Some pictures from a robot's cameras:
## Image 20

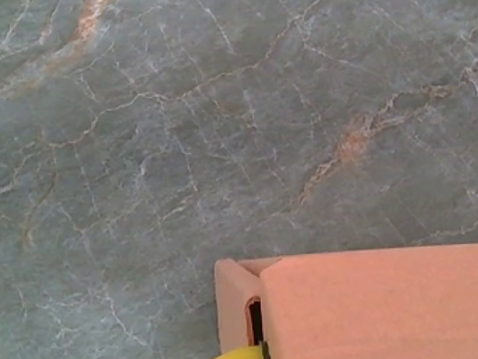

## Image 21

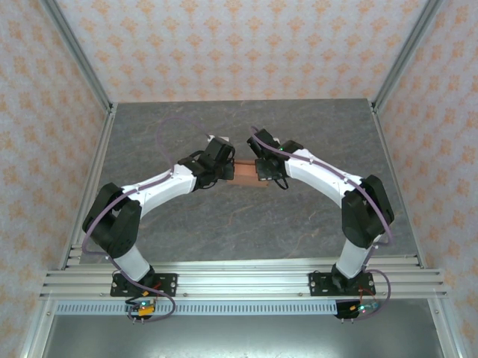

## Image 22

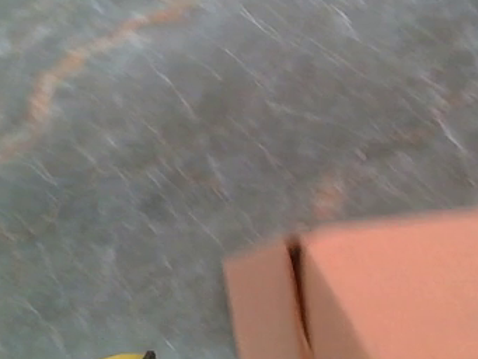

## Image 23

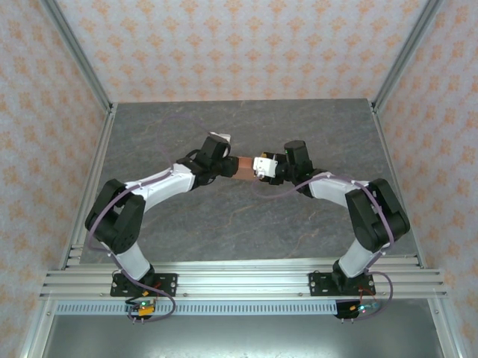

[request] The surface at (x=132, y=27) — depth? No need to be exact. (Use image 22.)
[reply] 0.22 metres
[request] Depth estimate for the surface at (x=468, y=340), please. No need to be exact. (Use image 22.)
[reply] 0.08 metres
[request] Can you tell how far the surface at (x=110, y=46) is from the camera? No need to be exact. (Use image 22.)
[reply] 0.22 metres
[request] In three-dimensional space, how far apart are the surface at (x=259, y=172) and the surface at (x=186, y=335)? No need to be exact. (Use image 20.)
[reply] 0.06 metres
